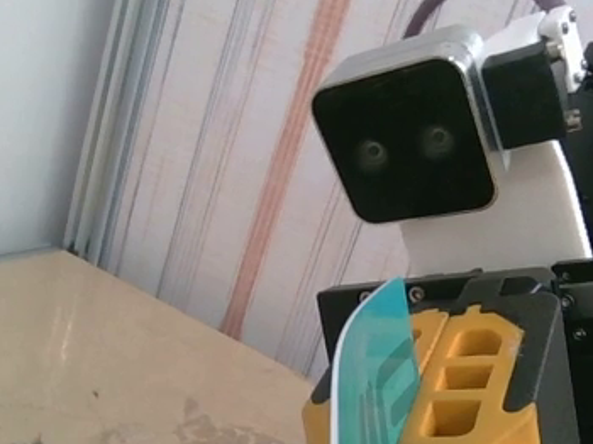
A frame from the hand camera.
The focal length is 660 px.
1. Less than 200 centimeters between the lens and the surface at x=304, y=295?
yes
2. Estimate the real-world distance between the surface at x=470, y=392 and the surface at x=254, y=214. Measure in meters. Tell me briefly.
Measured in 3D, the distance from the surface at x=470, y=392 to the surface at x=254, y=214 is 0.722 meters.
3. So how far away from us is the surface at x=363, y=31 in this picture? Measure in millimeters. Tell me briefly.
The distance from the camera to the surface at x=363, y=31 is 764 millimeters.
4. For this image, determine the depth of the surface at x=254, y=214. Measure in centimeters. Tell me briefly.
Along the camera's viewing axis, the surface at x=254, y=214 is 84.3 centimeters out.
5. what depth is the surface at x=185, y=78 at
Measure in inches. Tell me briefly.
The depth of the surface at x=185, y=78 is 34.1 inches.
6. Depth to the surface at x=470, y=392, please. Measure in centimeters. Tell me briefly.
The camera is separated from the surface at x=470, y=392 by 12.7 centimeters.
